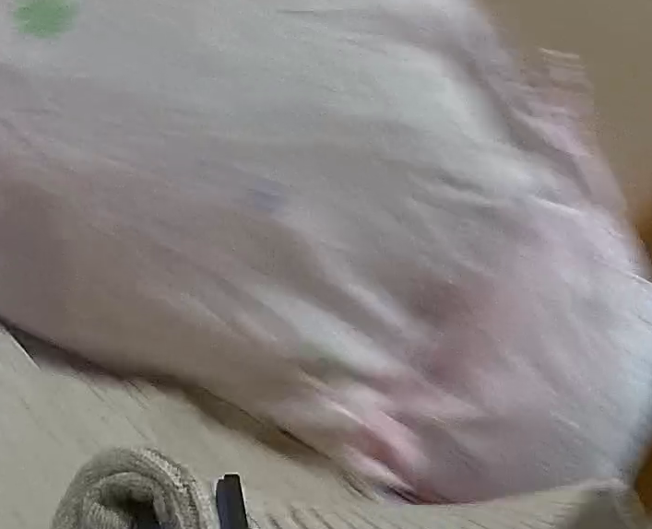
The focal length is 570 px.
Please verify whether the lens is less than 10 cm from pixel <160, 405>. -> no
what is distance of pixel <70, 210> to the camera -> 21.4 cm
Pixel <18, 1> is how far from the camera? -> 18.3 cm
From the camera's point of view, which is nearer: pixel <266, 303> or pixel <76, 384>? -> pixel <76, 384>
For this image, determine the depth of pixel <573, 3>. -> 51.2 cm
How far is pixel <76, 384> from pixel <18, 1>? -> 17.8 cm
Please verify whether the lens is less than 120 cm from pixel <621, 406>. -> yes
